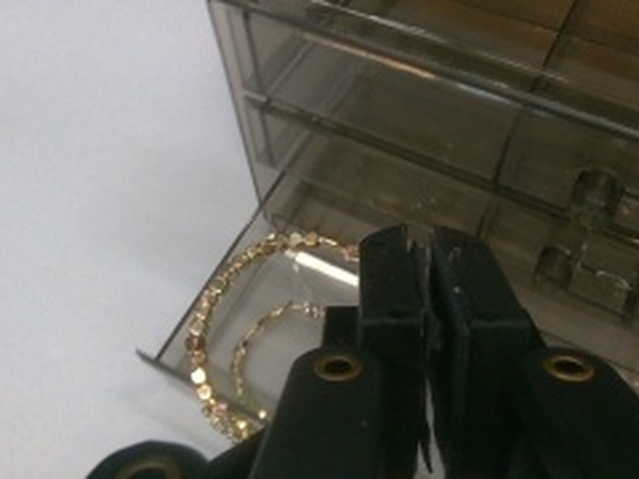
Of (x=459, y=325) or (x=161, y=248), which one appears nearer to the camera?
(x=459, y=325)

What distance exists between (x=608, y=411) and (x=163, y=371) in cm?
16.6

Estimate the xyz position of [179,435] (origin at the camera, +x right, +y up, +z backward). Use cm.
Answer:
(-4.6, -6.5, -19.4)

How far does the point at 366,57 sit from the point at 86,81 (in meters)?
0.195

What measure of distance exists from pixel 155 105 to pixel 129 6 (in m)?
0.078

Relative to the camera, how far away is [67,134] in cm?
27.0

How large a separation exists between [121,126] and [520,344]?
237mm

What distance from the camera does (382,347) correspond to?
78 mm

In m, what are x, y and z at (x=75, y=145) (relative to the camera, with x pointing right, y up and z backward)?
(-0.108, 0.042, -0.266)

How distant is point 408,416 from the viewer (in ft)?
0.261

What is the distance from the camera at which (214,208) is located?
0.242 meters

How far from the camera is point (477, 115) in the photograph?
0.134 m

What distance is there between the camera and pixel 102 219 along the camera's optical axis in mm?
243

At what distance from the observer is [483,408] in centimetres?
7.6

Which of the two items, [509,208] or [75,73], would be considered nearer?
[509,208]

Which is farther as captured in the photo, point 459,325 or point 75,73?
point 75,73

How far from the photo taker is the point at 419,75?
0.135 metres

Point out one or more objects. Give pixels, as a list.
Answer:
- gold bracelet [227,315]
